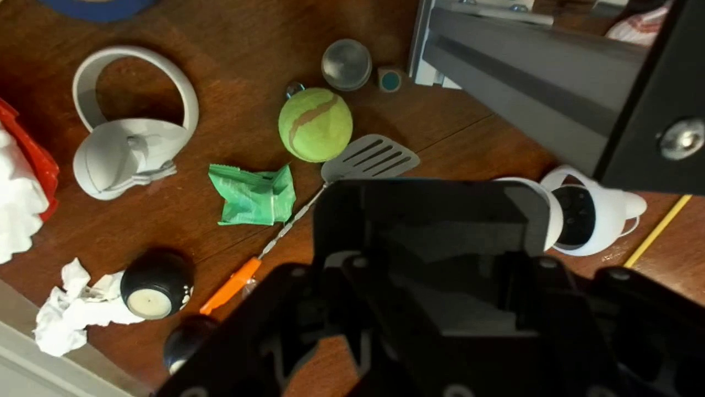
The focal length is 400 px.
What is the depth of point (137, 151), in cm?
30.6
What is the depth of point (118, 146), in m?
0.287
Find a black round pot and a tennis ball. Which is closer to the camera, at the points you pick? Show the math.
Black round pot: at (157, 279), depth ≈ 39.5 cm
Tennis ball: at (314, 116), depth ≈ 32.0 cm
Comparison: 32.0 < 39.5
Closer: tennis ball
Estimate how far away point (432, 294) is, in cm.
14.0
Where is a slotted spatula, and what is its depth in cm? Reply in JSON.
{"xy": [373, 157], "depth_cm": 37.6}
